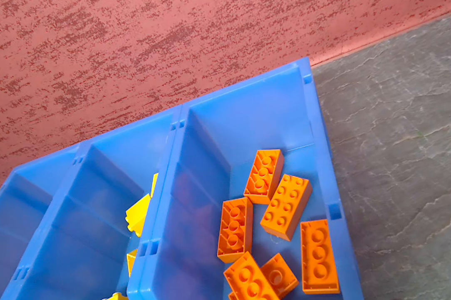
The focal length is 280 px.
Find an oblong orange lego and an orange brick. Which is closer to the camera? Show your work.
Oblong orange lego: at (267, 165), depth ≈ 34.3 cm
Orange brick: at (320, 275), depth ≈ 25.8 cm
Depths: 25.8 < 34.3
Closer: orange brick
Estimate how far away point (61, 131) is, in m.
0.595
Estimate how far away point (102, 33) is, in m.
0.445
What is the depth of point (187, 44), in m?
0.461
